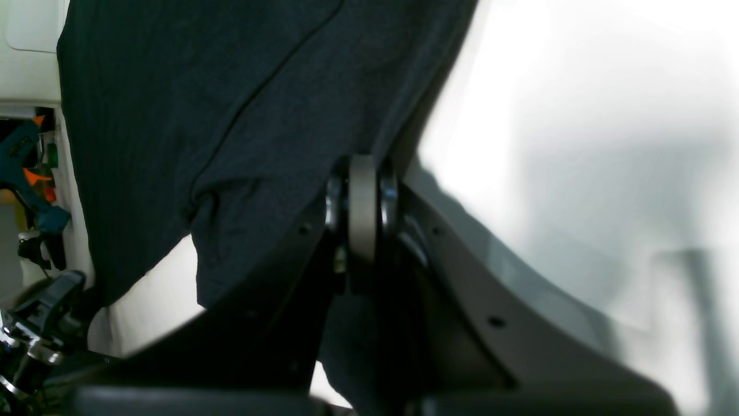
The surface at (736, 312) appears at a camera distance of 0.08 meters.
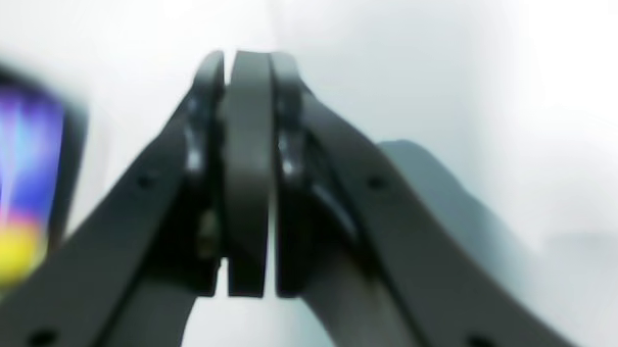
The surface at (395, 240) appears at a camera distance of 0.08 meters.
